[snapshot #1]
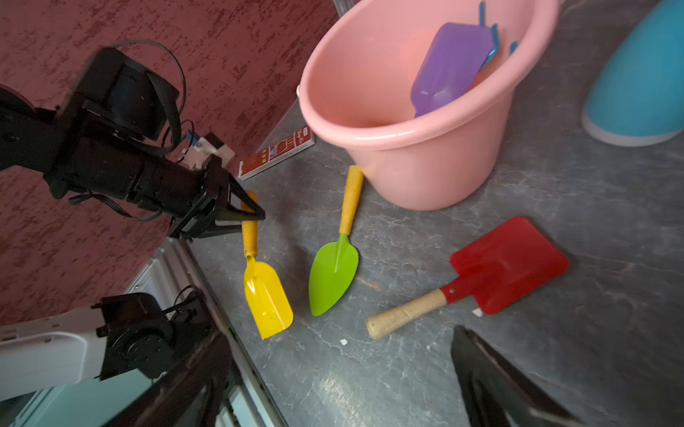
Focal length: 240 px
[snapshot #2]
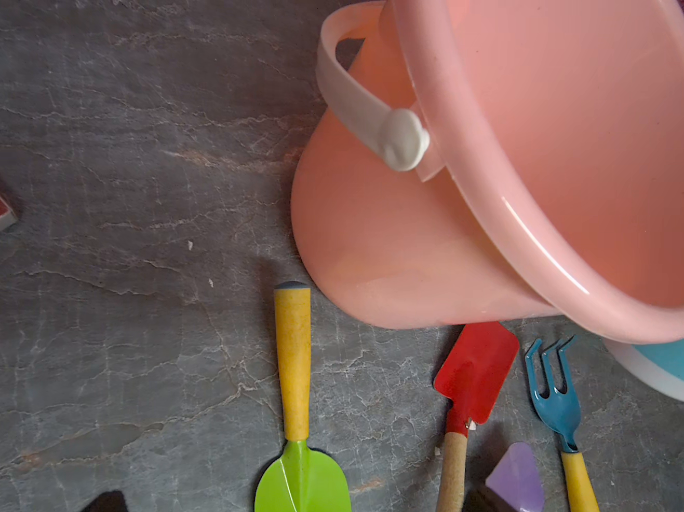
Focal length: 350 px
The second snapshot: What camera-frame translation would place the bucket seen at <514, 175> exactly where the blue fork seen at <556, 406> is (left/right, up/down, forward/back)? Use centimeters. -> right: 21.0 centimeters, down: 13.5 centimeters and forward: 26.4 centimeters
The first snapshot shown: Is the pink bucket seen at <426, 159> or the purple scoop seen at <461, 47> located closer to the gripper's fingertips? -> the pink bucket
